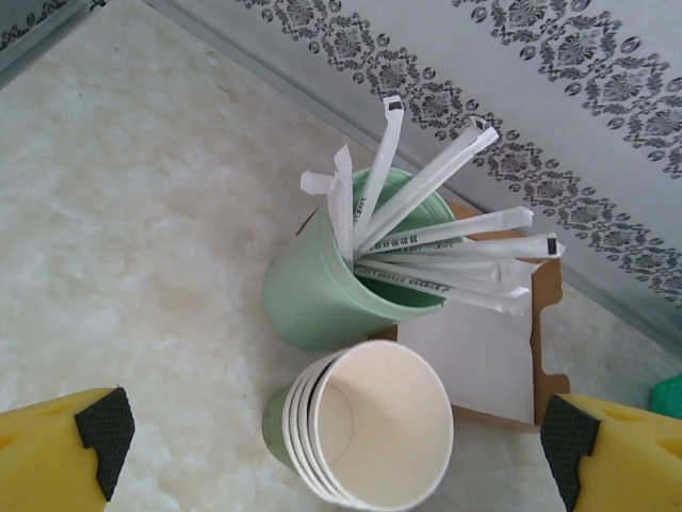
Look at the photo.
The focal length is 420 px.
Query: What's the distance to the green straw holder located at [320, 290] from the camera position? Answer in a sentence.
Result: The green straw holder located at [320, 290] sits 28.5 cm from the camera.
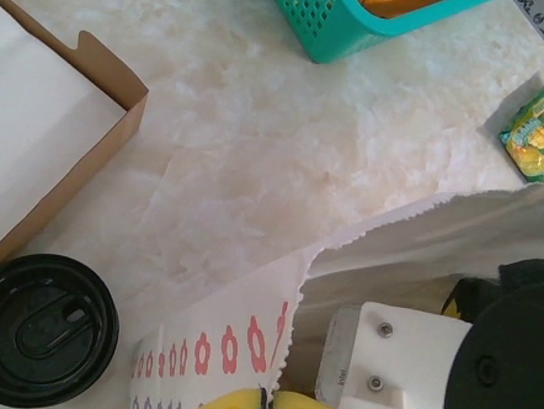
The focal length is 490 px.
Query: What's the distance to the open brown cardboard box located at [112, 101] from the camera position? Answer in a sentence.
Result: The open brown cardboard box located at [112, 101] sits 35.8 cm from the camera.
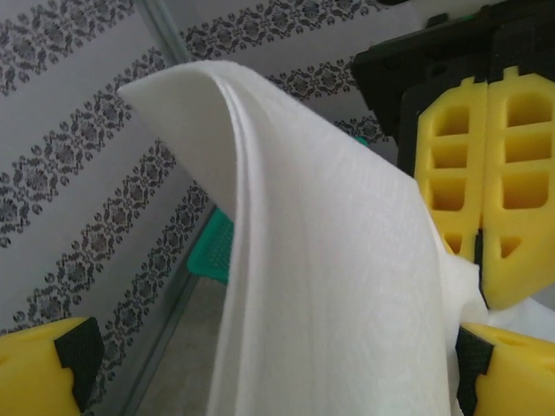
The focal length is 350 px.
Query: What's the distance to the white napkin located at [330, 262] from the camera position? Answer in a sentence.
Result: The white napkin located at [330, 262] sits 6.5 cm from the camera.
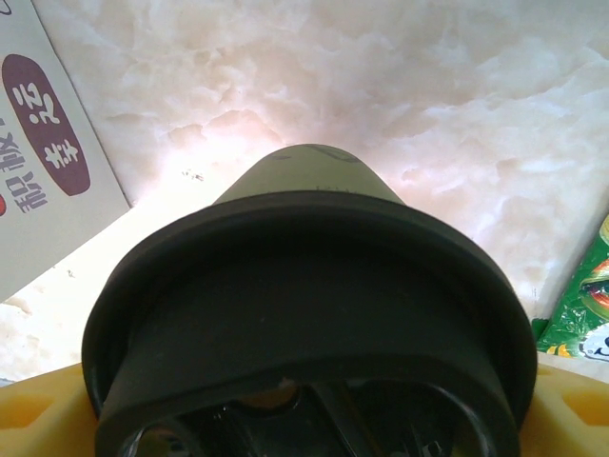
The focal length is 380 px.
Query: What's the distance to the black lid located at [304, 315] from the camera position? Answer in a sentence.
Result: The black lid located at [304, 315] sits 5.4 cm from the camera.
